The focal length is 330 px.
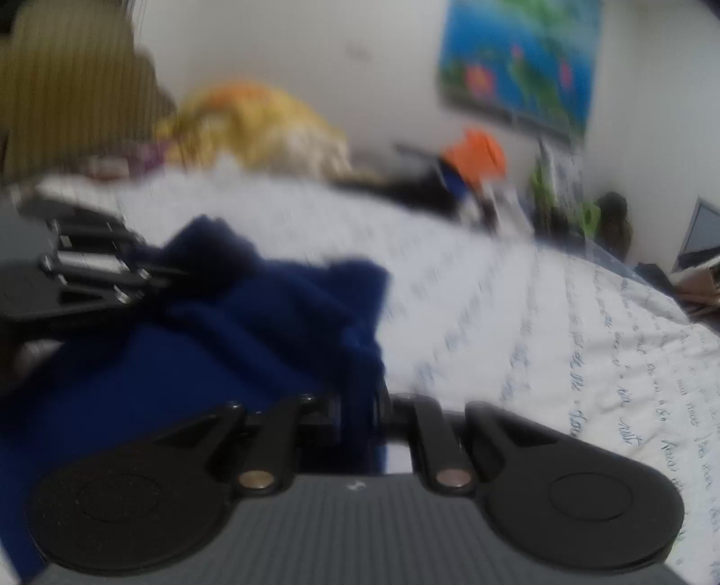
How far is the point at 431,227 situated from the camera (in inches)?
23.87

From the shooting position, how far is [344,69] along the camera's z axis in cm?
181.5

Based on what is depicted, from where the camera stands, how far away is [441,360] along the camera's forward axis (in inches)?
10.75

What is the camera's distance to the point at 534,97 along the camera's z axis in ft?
6.002

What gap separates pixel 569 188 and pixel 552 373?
232.4cm

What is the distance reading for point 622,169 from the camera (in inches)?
77.64

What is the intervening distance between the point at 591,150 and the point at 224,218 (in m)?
2.727

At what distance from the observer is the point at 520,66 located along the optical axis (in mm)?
1723

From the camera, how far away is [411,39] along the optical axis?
1.696 m

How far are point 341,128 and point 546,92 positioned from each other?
1530 mm

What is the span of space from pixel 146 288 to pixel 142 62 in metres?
1.907

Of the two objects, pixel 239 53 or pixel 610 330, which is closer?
pixel 610 330

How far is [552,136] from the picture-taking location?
195.9cm

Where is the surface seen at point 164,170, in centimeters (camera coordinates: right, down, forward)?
(-51.0, -34.7, 73.0)

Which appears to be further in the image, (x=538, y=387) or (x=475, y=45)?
(x=475, y=45)

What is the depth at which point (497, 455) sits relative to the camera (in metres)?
0.062

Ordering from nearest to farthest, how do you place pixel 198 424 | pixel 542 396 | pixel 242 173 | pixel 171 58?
pixel 198 424 → pixel 542 396 → pixel 242 173 → pixel 171 58

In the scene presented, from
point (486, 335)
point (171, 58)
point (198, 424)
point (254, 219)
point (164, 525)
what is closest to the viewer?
point (164, 525)

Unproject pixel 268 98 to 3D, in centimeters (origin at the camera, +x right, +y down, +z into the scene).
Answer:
(-28.3, -64.6, 90.0)

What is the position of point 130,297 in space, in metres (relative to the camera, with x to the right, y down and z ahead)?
(-0.144, -0.003, 0.179)

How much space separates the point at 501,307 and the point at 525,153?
2252 millimetres

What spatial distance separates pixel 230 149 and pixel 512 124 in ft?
6.560
